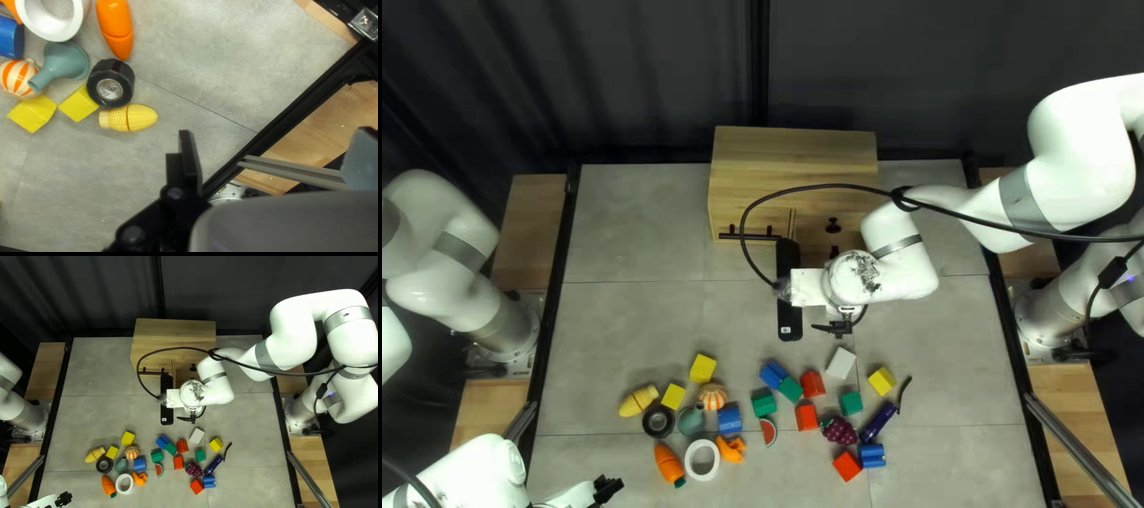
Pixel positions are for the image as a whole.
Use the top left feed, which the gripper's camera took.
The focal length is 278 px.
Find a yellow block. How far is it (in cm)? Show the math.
Location: (79, 103)
Endpoints: (71, 95), (88, 115)
Apparent size = √((88 − 71)² + (115 − 95)²) = 26 px
True size ≈ 3.3 cm
Depth = focal length × true size ÷ apparent size = 278 × 3.3 ÷ 26 = 35.3 cm
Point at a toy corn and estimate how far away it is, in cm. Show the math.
Location: (128, 118)
Endpoints: (98, 117), (157, 117)
Apparent size = 157 − 98 = 59 px
True size ≈ 7.9 cm
Depth = focal length × true size ÷ apparent size = 278 × 7.9 ÷ 59 = 37.2 cm
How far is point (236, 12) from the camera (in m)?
0.298
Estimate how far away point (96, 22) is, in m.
0.309
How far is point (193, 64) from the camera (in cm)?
34.1
